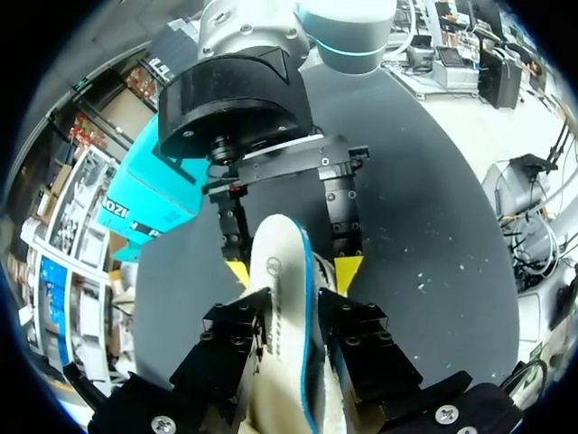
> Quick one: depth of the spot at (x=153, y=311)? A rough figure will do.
27 cm
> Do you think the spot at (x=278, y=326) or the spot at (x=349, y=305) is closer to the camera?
the spot at (x=349, y=305)
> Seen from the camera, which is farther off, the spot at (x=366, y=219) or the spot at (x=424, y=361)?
the spot at (x=366, y=219)
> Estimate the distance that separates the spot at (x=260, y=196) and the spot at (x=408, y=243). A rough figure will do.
19 cm
